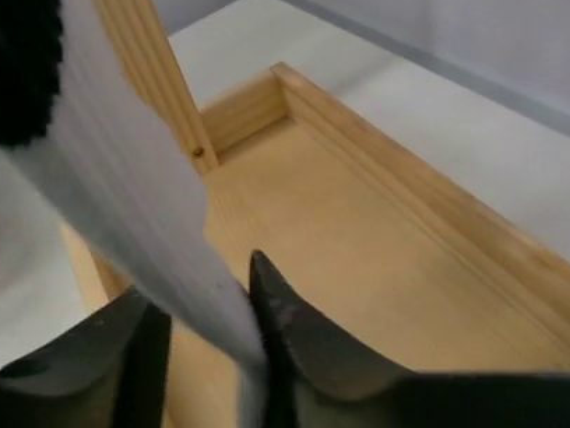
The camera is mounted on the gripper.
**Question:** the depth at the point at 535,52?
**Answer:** 44.8 cm

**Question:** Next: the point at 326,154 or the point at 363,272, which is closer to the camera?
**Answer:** the point at 363,272

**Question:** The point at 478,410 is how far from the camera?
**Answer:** 3.4 cm

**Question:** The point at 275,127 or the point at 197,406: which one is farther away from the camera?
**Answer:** the point at 275,127

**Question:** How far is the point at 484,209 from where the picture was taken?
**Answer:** 32.7 cm

